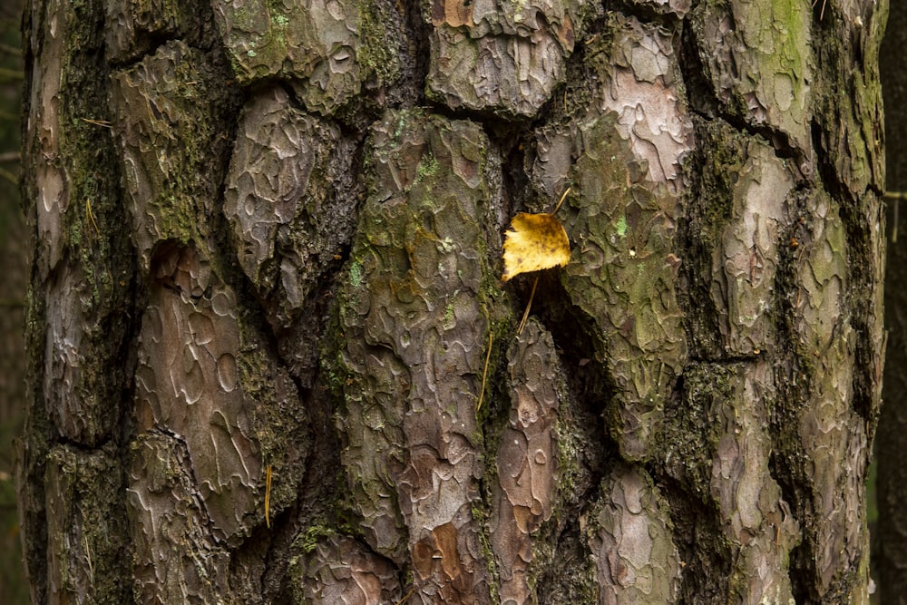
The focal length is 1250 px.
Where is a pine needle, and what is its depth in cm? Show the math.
Position in the image: (485, 370)
Endpoints: (477, 411), (492, 332)
Size in pixels = sqrt((492 - 477)^2 + (411 - 332)^2) = 80 px
Actual size: about 4.7 cm
Depth = focal length * actual size / size in pixels = 1250 * 4.7 / 80 = 73.4 cm
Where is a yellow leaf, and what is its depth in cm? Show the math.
Position in the image: (534, 244)
Endpoints: (504, 261), (563, 228)
Size in pixels = sqrt((563 - 504)^2 + (261 - 228)^2) = 68 px
Actual size: about 4.0 cm
Depth = focal length * actual size / size in pixels = 1250 * 4.0 / 68 = 73.5 cm
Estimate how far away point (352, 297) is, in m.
0.72
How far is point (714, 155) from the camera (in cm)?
75.9
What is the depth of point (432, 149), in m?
0.72
